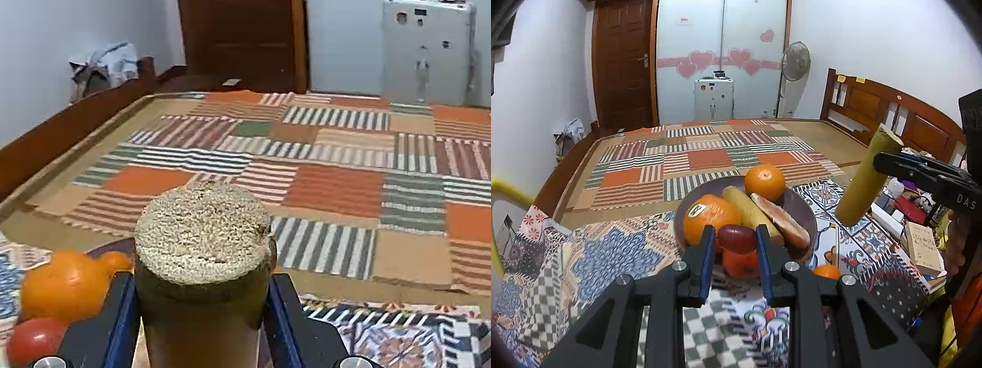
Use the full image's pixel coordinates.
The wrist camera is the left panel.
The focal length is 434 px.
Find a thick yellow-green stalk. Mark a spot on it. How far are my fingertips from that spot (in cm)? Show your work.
Where the fingertips would meet: pixel (200, 301), depth ≈ 12.9 cm
Thick yellow-green stalk: pixel (204, 347), depth ≈ 10.6 cm
Forward = object depth - fingertip depth = 10.6 - 12.9 = -2.3 cm
Right of the fingertips ≈ 0.1 cm
Down from the fingertips ≈ 0.6 cm
Straight-line distance = sqrt(forward^2 + right^2 + down^2) = sqrt((-2.3)^2 + 0.1^2 + 0.6^2) = 2.4 cm
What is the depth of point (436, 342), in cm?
25.1
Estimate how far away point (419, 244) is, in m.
0.622
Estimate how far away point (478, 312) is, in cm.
47.5
